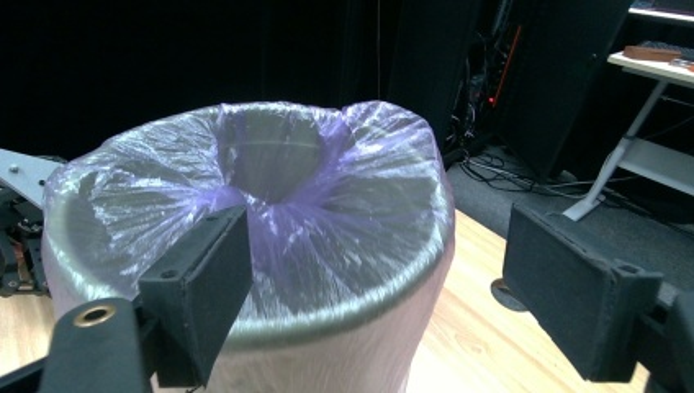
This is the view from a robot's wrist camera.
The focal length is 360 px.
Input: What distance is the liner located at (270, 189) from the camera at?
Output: Roughly 302 millimetres from the viewpoint.
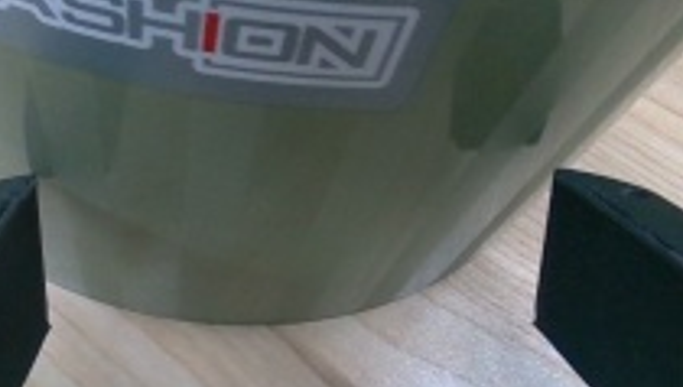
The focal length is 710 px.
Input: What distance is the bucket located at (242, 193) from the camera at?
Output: Roughly 95 millimetres from the viewpoint.
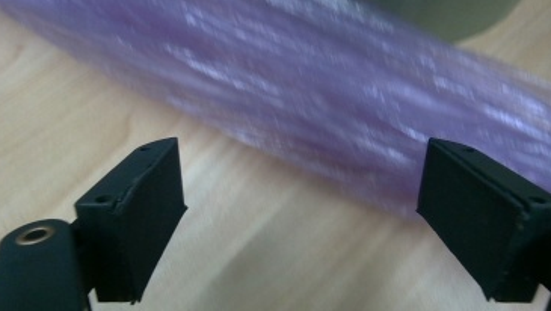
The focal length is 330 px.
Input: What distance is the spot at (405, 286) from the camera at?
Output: Roughly 118 millimetres from the viewpoint.
